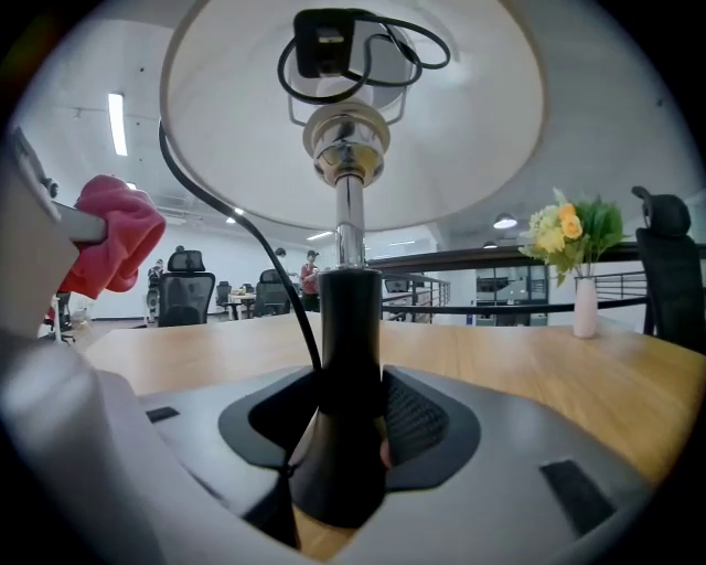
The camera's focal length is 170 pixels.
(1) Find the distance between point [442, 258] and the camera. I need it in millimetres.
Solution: 627
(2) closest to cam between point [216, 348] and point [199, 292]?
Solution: point [216, 348]
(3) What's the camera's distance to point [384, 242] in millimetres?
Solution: 5325
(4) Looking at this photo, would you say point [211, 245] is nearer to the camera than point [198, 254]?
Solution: No.
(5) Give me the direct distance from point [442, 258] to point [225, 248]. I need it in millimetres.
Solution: 5836
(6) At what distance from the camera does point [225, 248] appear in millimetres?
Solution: 4428
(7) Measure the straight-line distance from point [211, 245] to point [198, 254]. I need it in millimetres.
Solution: 4379
